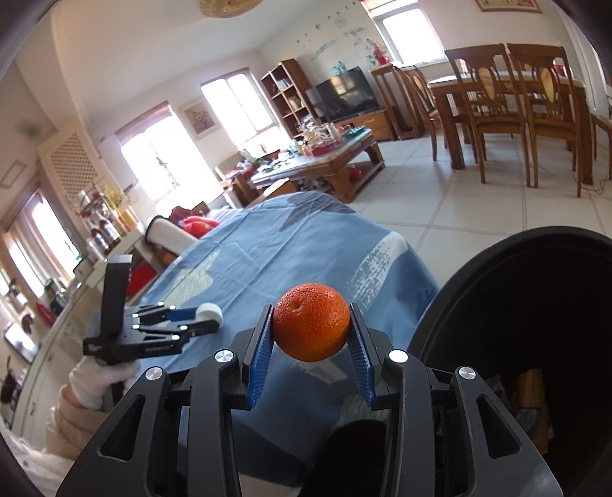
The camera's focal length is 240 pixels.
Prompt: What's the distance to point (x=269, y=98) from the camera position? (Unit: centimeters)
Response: About 392.4 centimeters

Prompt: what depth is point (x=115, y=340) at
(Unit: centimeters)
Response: About 18.3 centimeters

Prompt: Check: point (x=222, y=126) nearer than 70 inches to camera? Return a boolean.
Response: False

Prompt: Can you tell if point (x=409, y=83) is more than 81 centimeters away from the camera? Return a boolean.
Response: True

